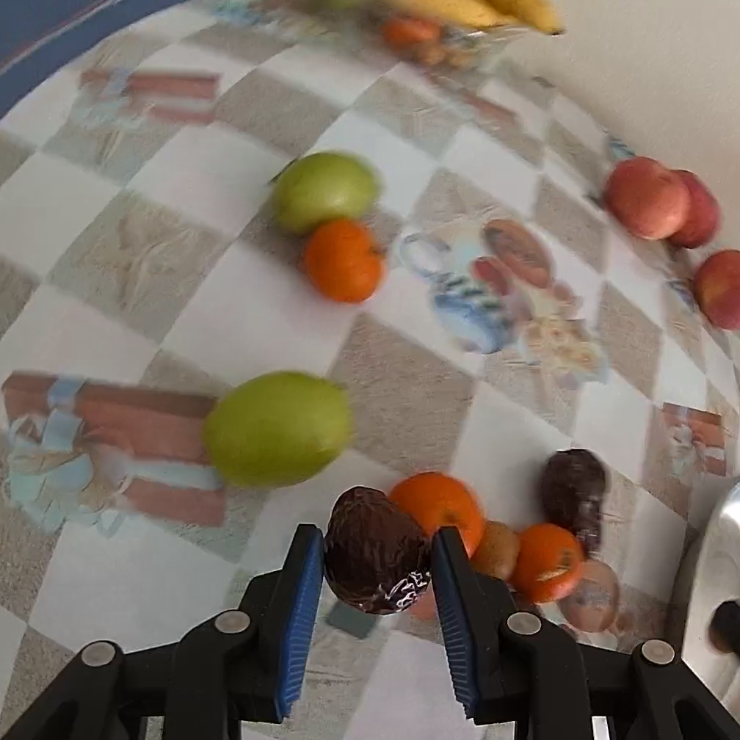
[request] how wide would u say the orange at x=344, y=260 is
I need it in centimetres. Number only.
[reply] 3.1
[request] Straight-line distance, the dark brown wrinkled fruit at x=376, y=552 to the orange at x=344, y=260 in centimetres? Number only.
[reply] 11.2
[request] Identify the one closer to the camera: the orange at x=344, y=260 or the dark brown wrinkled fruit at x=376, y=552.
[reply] dark brown wrinkled fruit
